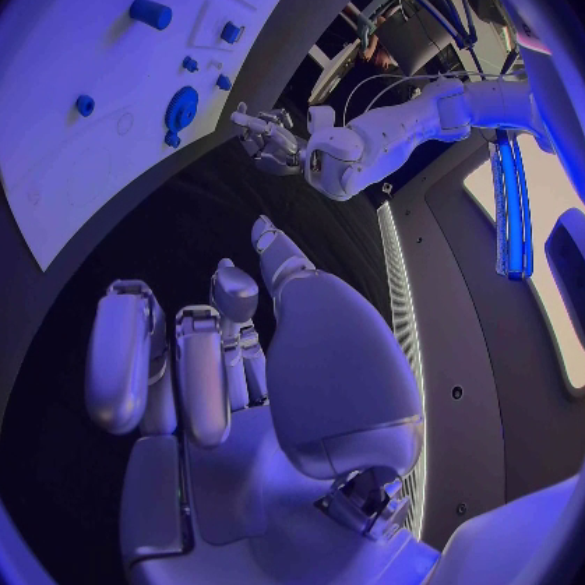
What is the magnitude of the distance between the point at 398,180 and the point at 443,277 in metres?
1.872

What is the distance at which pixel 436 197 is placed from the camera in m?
1.916

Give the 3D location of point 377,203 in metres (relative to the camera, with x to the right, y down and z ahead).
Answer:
(1.466, -1.218, 2.919)

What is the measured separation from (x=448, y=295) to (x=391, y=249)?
1.057 metres

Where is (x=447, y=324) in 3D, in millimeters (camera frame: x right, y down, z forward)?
(1241, 200, 1212)

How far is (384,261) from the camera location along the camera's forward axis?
7.255ft

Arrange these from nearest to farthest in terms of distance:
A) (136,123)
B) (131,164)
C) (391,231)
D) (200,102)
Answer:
(136,123)
(131,164)
(200,102)
(391,231)

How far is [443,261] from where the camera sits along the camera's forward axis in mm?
1492

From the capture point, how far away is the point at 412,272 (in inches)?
70.05

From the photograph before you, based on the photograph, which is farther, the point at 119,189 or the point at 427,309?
the point at 427,309

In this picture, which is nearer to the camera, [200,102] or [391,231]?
[200,102]

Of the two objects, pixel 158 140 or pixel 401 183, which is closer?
pixel 158 140

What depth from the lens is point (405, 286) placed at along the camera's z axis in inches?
70.07

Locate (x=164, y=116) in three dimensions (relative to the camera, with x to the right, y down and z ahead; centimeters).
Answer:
(-17.4, -19.8, 17.9)

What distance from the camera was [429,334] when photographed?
131.6 centimetres

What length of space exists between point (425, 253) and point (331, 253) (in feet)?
4.257

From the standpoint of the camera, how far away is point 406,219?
225.4 cm

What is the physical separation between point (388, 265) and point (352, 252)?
37.98 inches

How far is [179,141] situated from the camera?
0.227m

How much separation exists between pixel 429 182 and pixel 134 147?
3164 mm

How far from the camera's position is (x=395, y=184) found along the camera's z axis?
2709 millimetres

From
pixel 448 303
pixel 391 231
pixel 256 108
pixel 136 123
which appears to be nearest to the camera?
pixel 136 123

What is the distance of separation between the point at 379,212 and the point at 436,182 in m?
1.060
